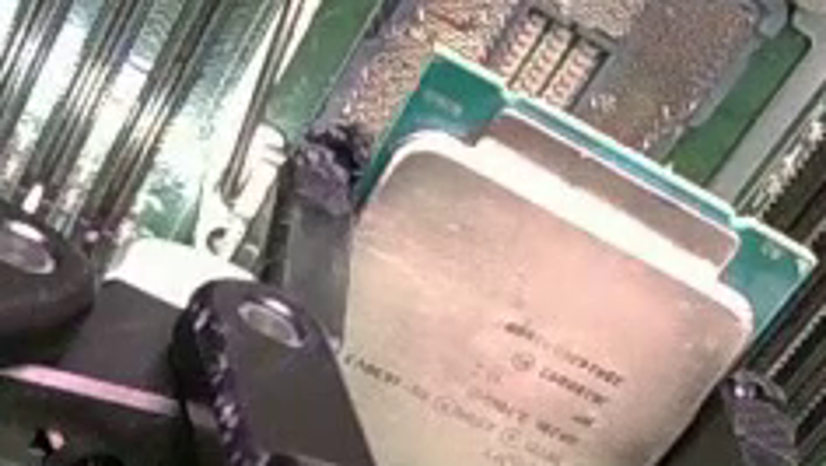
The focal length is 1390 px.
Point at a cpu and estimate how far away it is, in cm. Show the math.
Location: (533, 362)
Endpoints: (351, 227), (691, 423)
Size in pixels = √((691 − 351)² + (423 − 227)²) = 392 px
True size ≈ 4.4 cm
Depth = focal length × true size ÷ size in pixels = 1390 × 4.4 ÷ 392 = 15.6 cm
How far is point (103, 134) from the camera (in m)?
0.209
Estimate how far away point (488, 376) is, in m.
0.152
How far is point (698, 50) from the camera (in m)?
0.204
